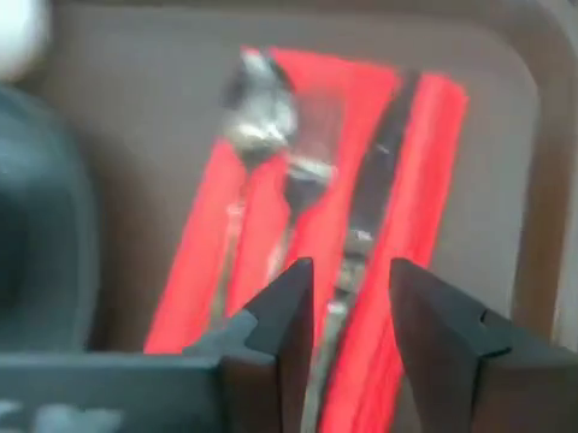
Between the spoon located at (247,120) and the point at (472,266), what's closest to the camera?
The point at (472,266).
Now find how far the spoon located at (247,120) is from the knife located at (371,156). I need it in millimetres.
69 mm.
Does the fork located at (298,191) fall at a range of less than 70 mm from the camera? (yes/no)
No.
Tell me how far into the scene the knife located at (371,156) sits, measured from the camera. I need it in millimetres.
178 mm.
What depth does the camera see the point at (344,286) at, in millimetres?
167 mm.
Tell me how far into the scene the point at (424,35) sits, measured from the camera. I need it in millimetres.
185 mm.
